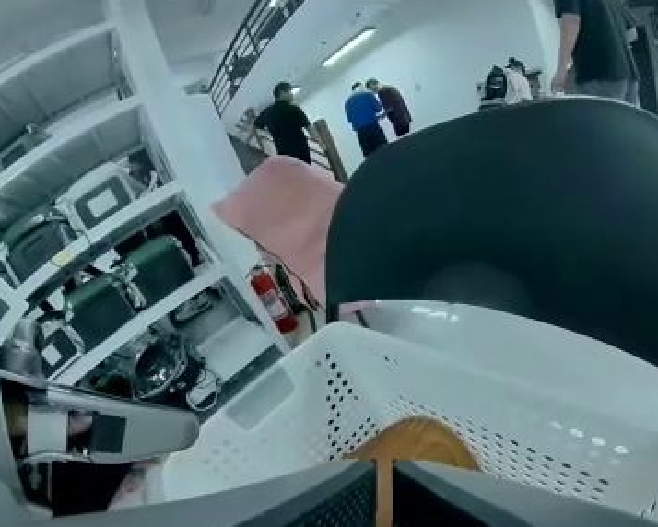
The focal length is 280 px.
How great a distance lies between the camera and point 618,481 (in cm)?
8.4

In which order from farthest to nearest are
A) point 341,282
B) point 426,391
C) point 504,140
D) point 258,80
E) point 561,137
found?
point 258,80, point 341,282, point 426,391, point 504,140, point 561,137

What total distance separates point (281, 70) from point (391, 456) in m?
6.027

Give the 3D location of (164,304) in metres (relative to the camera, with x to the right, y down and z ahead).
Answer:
(-0.736, 0.158, 1.193)

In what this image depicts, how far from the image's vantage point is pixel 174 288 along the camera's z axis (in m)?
1.249

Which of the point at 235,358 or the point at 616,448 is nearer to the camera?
the point at 616,448

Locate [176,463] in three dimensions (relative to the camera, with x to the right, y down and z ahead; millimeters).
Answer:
(-165, 189, 226)

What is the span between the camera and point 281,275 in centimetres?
194.3

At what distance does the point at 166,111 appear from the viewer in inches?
56.82

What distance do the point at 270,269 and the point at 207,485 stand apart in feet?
5.590

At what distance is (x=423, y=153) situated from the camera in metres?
0.268

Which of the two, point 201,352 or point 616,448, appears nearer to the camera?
point 616,448

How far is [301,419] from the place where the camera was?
0.996 ft

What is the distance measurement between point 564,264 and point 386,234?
18.7 centimetres

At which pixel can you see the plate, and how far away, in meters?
[413,446], 0.262 meters

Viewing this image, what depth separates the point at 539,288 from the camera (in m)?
0.180

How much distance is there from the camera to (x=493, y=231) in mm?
212

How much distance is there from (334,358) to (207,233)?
58.43 inches
